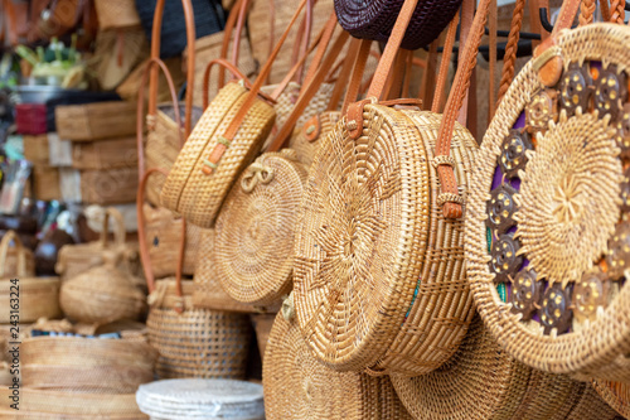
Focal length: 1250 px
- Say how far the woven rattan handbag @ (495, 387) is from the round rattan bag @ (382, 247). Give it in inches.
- 6 inches
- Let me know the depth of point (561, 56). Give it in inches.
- 37 inches
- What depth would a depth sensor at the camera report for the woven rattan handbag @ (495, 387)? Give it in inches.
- 41 inches
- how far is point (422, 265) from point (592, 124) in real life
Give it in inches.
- 8 inches
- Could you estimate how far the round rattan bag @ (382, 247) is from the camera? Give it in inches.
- 41 inches
